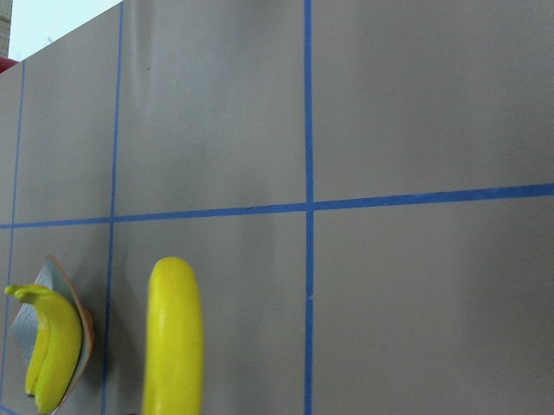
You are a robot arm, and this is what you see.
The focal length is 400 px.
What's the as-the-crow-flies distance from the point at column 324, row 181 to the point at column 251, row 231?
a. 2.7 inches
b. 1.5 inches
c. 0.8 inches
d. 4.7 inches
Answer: d
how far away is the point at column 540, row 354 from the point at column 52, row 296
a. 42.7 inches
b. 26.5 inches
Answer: b
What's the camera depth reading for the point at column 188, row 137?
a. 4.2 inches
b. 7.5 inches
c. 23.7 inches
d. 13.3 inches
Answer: c
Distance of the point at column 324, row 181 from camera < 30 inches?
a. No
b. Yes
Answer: b
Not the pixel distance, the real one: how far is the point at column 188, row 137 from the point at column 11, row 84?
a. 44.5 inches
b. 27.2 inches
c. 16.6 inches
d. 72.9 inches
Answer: b
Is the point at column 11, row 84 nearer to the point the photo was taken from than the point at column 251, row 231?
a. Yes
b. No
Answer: b
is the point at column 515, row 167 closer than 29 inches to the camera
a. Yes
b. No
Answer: a
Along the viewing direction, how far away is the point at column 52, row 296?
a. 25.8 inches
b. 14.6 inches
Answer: a
